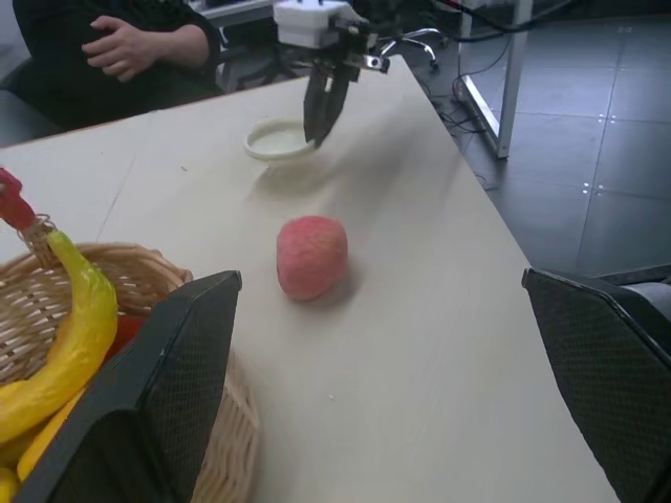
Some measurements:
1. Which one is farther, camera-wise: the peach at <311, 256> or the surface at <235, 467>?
The peach at <311, 256> is farther.
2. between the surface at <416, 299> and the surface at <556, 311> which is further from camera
I think the surface at <416, 299>.
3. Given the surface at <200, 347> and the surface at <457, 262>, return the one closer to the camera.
The surface at <200, 347> is in front.
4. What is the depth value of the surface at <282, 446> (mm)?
About 237 mm from the camera.
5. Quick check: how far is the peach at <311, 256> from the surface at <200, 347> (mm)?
It's about 217 mm.
